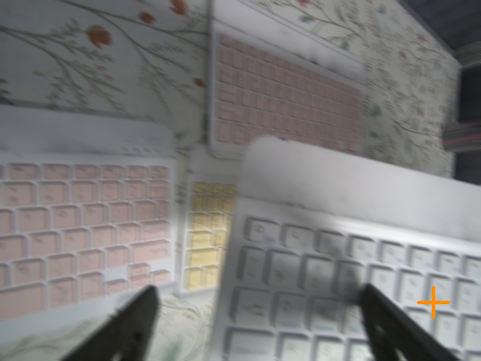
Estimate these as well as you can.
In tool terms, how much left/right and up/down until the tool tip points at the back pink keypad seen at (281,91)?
right 2.9 cm / up 6.8 cm
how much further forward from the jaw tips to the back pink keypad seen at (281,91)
20.2 cm
